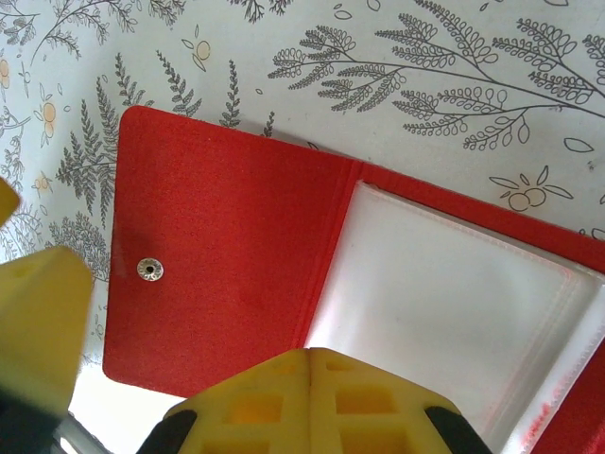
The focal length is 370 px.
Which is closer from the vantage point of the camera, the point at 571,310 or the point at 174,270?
the point at 571,310

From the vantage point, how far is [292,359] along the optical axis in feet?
0.272

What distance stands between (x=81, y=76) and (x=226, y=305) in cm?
14.9

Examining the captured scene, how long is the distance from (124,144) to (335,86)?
3.21 inches

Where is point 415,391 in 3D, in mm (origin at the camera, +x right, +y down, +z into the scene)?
(21, 31, 69)

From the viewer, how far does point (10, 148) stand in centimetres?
24.3

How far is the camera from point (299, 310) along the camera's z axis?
0.448 ft

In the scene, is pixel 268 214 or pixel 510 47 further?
pixel 268 214

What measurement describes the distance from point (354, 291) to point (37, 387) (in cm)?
9.1

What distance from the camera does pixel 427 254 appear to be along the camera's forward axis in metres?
0.111

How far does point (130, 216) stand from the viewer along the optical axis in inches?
5.54

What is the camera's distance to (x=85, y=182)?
0.670 ft

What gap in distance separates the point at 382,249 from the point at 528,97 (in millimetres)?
58

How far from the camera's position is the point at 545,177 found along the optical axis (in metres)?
0.096

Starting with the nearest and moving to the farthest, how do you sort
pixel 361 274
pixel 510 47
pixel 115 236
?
pixel 510 47 < pixel 361 274 < pixel 115 236

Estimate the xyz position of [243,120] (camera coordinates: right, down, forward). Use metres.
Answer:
(-0.024, -0.041, 0.143)

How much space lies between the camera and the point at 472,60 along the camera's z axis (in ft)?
0.332
